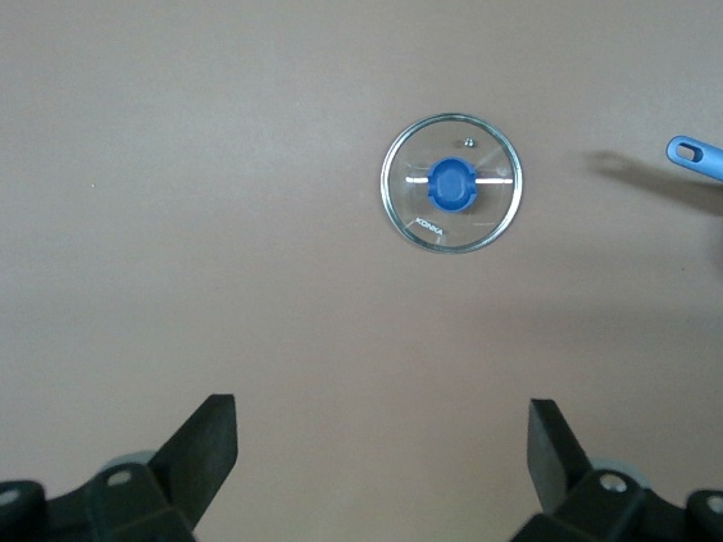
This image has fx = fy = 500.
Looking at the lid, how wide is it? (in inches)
6.8
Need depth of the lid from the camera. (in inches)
22.1
